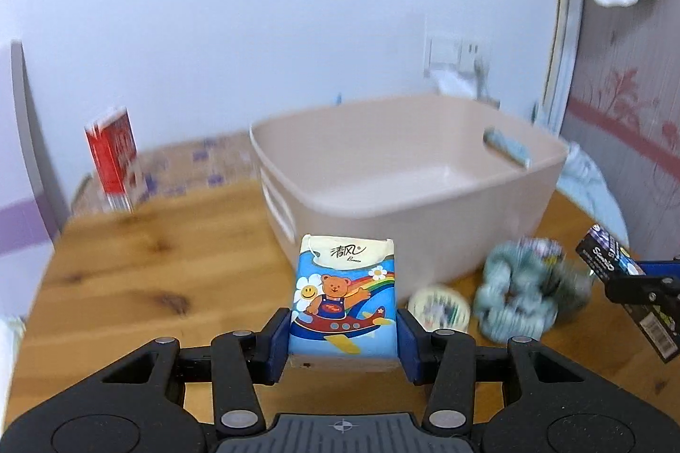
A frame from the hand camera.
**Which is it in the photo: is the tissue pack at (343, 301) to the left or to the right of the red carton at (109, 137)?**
right

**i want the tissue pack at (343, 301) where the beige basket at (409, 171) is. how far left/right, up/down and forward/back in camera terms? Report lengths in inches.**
3.4 to the right, 4.3 up, 12.4 forward

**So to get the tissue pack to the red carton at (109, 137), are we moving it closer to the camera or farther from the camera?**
farther

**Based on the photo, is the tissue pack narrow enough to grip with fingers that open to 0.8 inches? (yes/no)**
No

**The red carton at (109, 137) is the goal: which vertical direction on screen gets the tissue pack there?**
up

